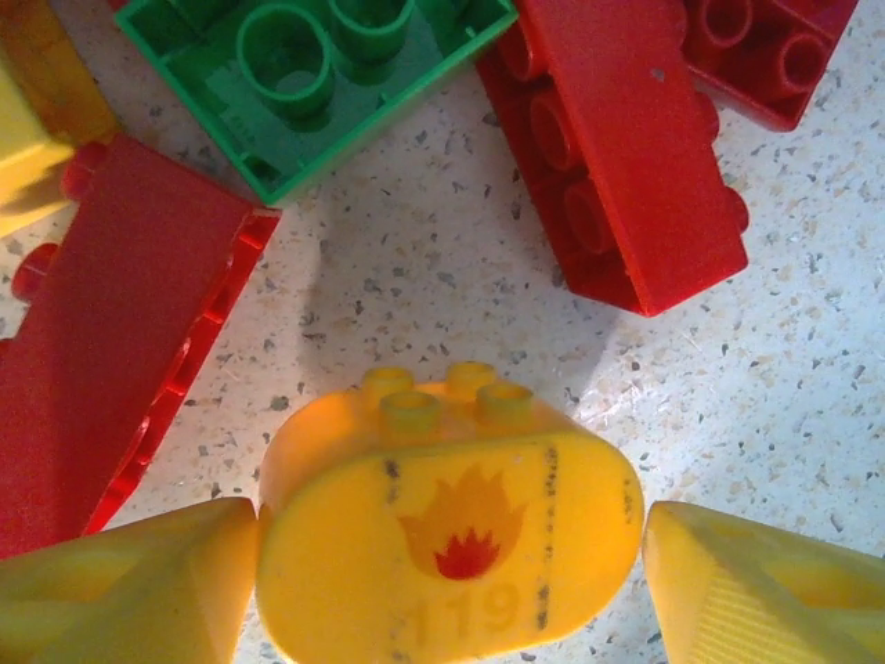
end effector tip to the yellow lego @ (x=447, y=522) distance (centimeters): 2
